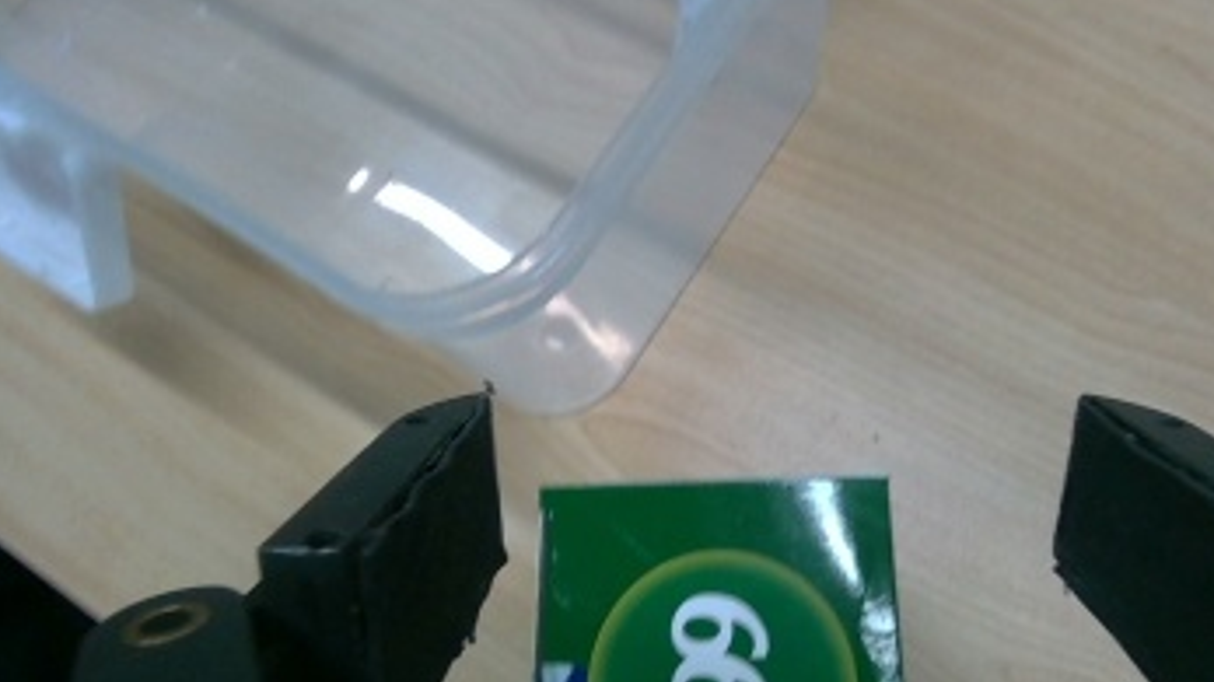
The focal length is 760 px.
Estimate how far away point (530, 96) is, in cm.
28.6
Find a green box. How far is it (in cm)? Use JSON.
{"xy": [722, 676], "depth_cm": 14.8}
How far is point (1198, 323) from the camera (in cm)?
24.5
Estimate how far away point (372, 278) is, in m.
0.267
